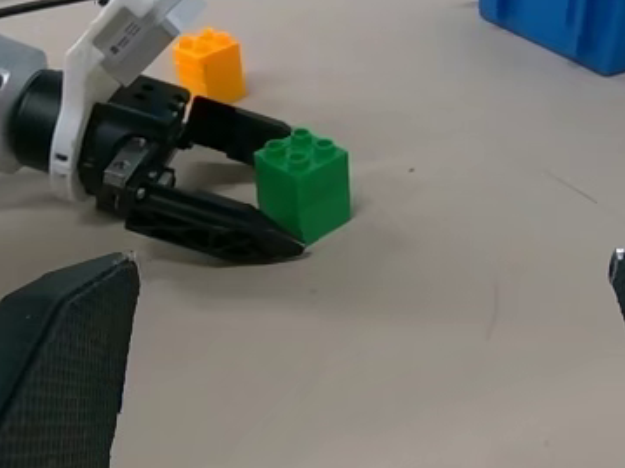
1. what depth is the surface at <369, 265> at
Approximately 287 millimetres.
2. Estimate how far from the lens the surface at <378, 277> is.
The depth is 280 millimetres.
3. Looking at this photo, what's the depth of the surface at <303, 227>?
Somewhere near 298 millimetres.
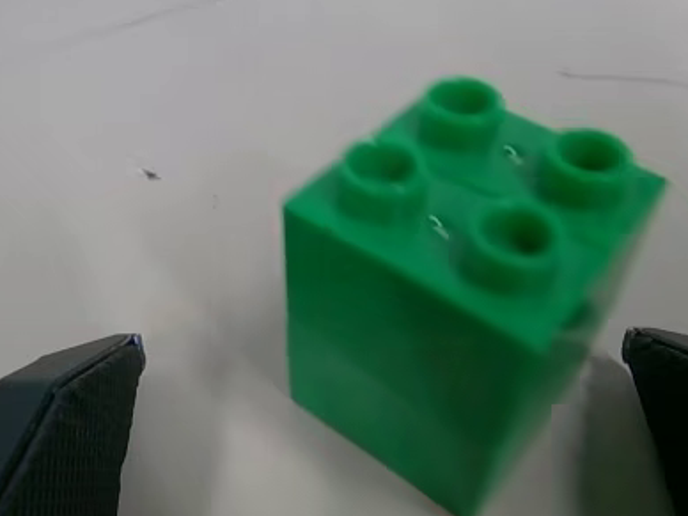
4. what depth is the surface at <332, 242> at
Approximately 74 millimetres.
5. Estimate how far from the lens the surface at <642, 93> is.
The depth is 157 millimetres.
6. Looking at this photo, what's the depth of the surface at <162, 282>?
Somewhere near 116 millimetres.
